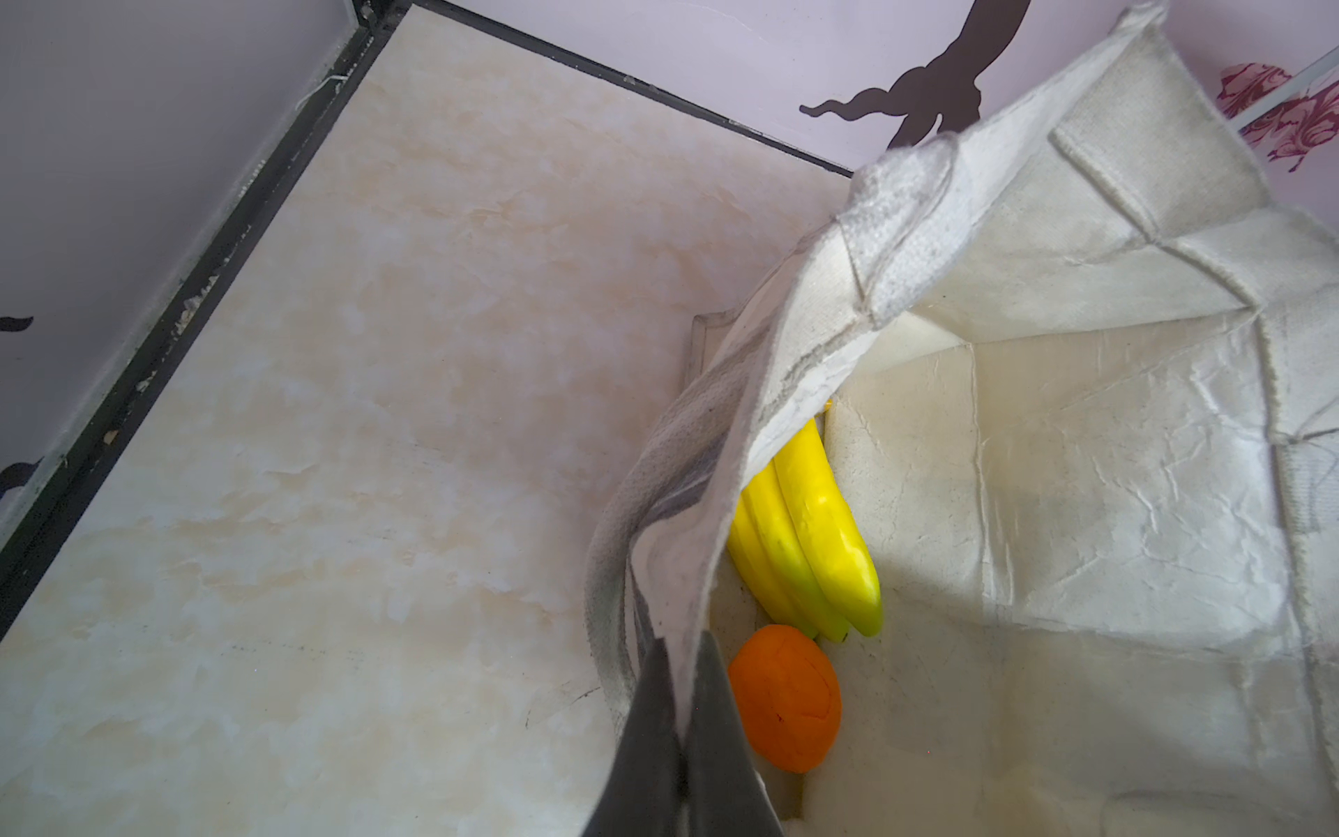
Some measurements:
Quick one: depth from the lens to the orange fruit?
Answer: 27.1 cm
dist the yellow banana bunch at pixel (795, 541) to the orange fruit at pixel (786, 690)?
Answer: 7.9 cm
